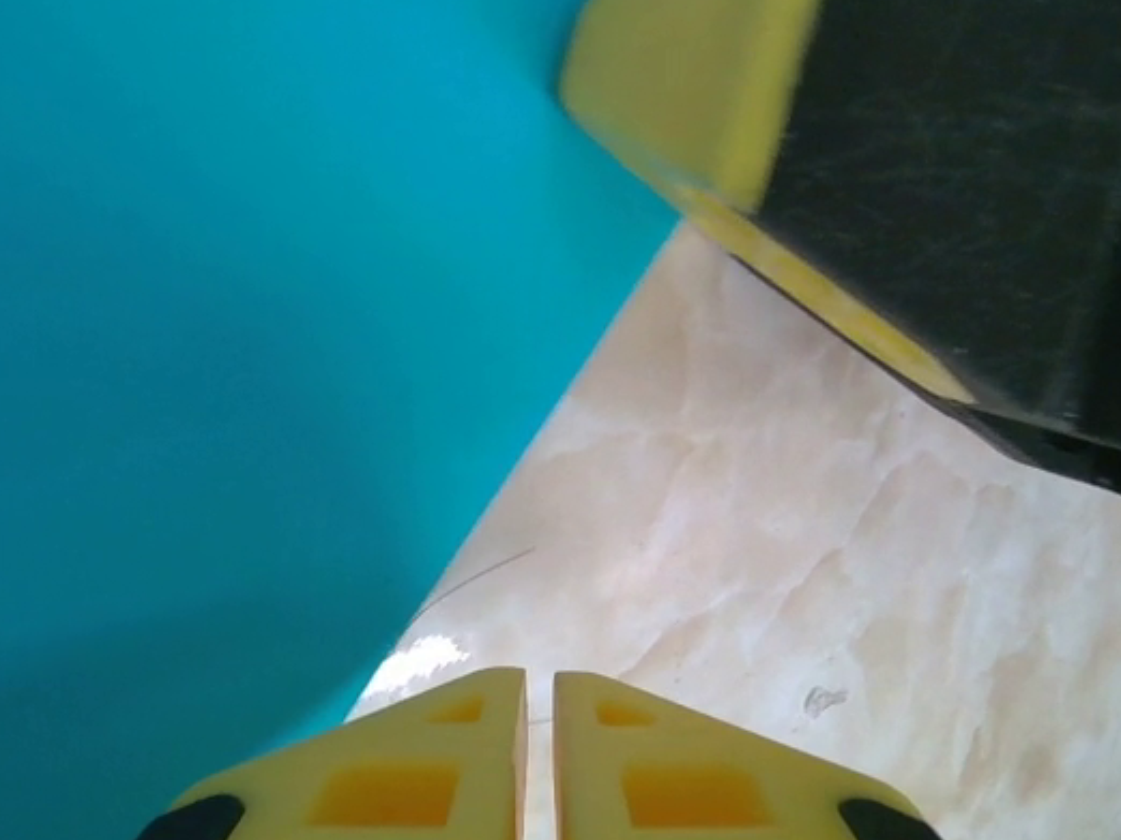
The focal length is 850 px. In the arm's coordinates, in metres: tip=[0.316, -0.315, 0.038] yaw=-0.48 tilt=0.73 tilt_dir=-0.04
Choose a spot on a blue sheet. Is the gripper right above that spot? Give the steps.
Blue sheet: at (245, 239)
Spot straight below the gripper: (435, 641)
Error right in the picture ≈ -0.022 m
Error up in the picture ≈ 0.052 m
Picture right, in the arm's axes = (cos(yaw), sin(yaw)) = (cos(-0.48), sin(-0.48)) = (0.887, -0.462)
Picture up, in the arm's axes = (-sin(yaw), cos(yaw)) = (0.462, 0.887)
Move = error right × picture right + error up × picture up = -0.022 × (0.887, -0.462) + 0.052 × (0.462, 0.887) = (0.005, 0.056) m
Target = tip + move = (0.316, -0.315) + (0.005, 0.056) = (0.321, -0.259) m
Distance to move = √(0.005² + 0.056²) = 0.056 m
Lined up (within 0.02 m)? 0.056 ≥ 0.02, so no
